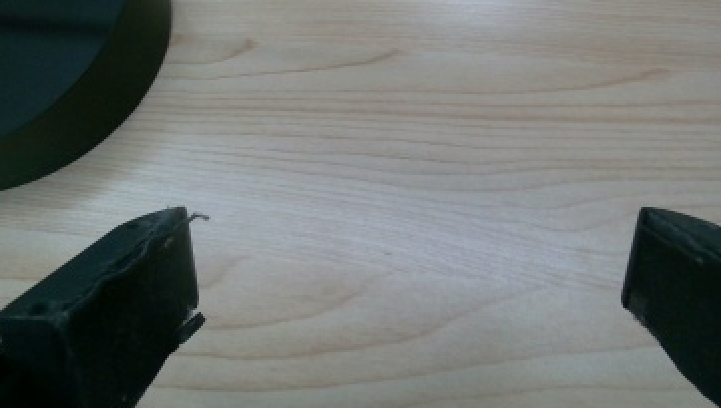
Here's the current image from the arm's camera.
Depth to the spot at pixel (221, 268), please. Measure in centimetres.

About 16.4 cm

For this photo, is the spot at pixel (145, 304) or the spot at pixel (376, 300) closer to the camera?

The spot at pixel (145, 304)

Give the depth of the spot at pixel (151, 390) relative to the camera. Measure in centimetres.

About 15.2 cm

